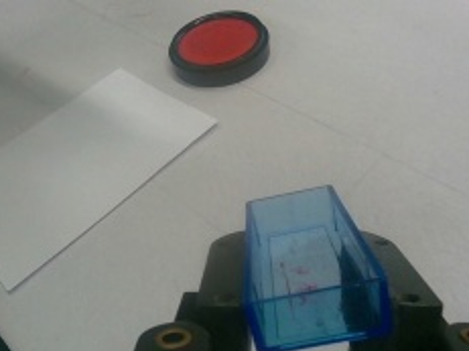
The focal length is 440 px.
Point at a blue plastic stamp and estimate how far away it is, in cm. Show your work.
Pixel: (315, 299)
Opposite edges: (247, 278), (375, 257)
Span in the image = √((375 - 247)² + (278 - 257)²) = 130 px
Actual span ≈ 2.3 cm
Depth = focal length · actual span / span in the image = 440 · 2.3 / 130 = 7.8 cm
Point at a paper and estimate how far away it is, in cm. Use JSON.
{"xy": [51, 181], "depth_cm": 26.0}
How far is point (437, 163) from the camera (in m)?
0.231
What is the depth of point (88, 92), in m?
0.305
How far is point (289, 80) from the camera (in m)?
0.285
